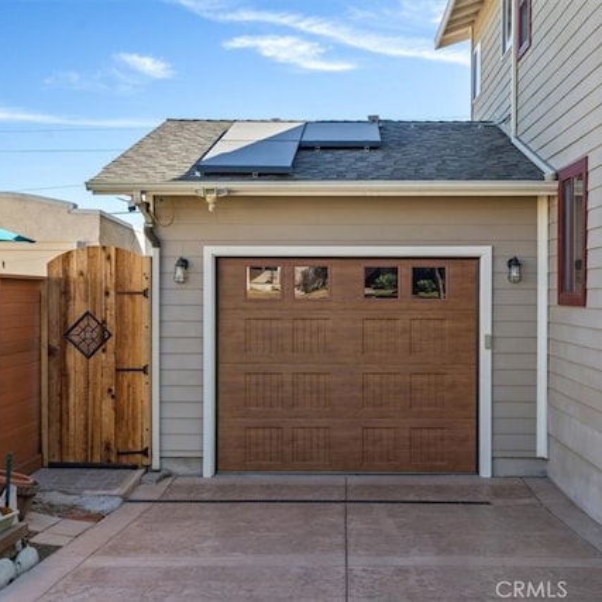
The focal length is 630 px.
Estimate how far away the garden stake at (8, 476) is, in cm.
407.8
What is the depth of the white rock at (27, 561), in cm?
381.7
